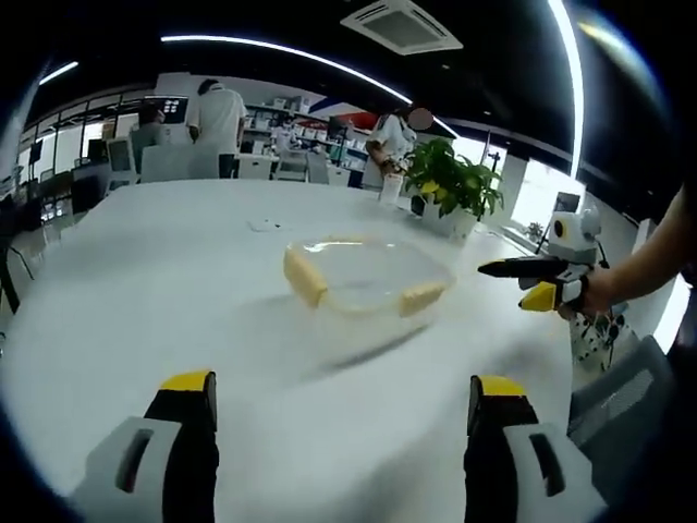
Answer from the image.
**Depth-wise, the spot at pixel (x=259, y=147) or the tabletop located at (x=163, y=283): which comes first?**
The tabletop located at (x=163, y=283).

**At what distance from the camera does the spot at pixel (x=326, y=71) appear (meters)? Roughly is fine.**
3.56 meters.

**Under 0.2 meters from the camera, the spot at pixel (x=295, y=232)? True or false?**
False.

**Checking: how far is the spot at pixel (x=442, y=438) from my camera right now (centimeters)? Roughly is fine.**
14 centimeters.

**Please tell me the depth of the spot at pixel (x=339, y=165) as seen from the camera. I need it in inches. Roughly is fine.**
159 inches.

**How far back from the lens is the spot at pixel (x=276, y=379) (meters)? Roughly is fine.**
0.16 meters.

